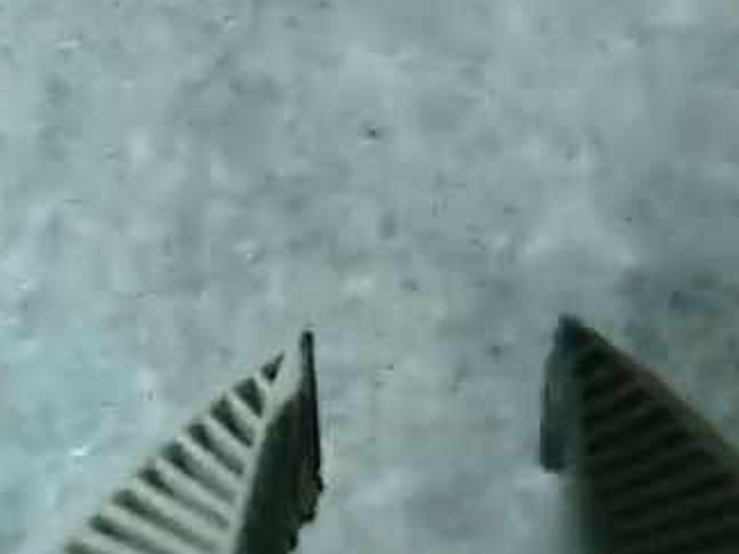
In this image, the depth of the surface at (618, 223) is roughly 6.6 inches.
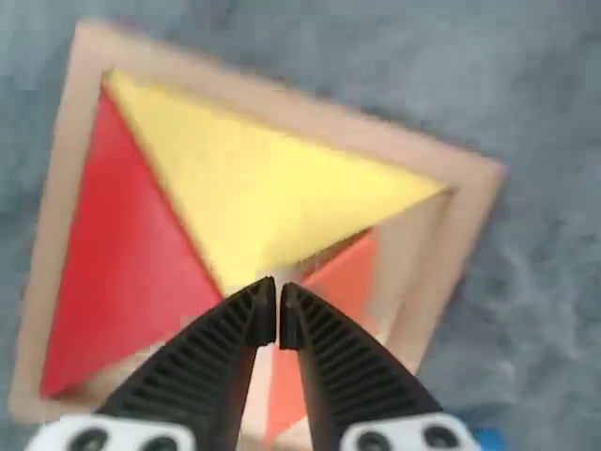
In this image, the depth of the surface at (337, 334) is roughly 4.0 inches.
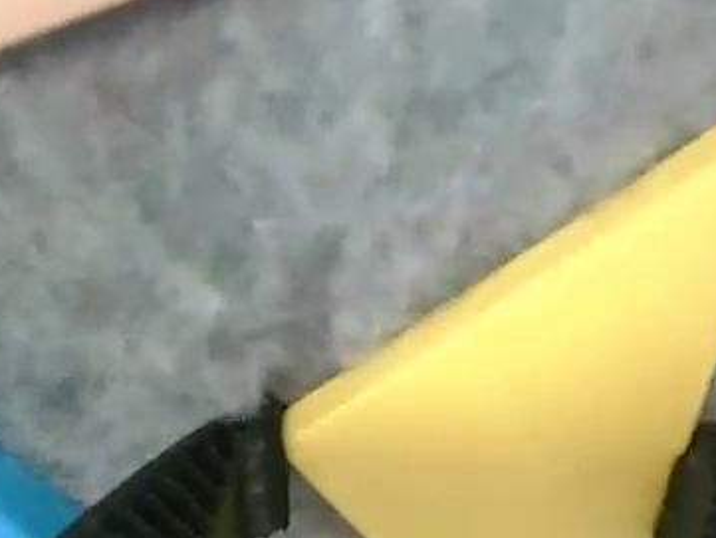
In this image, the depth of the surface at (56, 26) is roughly 3.6 inches.
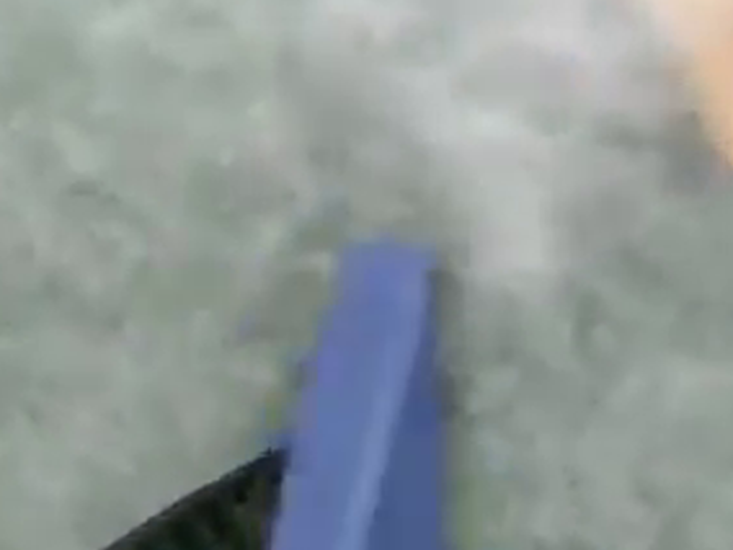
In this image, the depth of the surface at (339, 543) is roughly 3.9 inches.
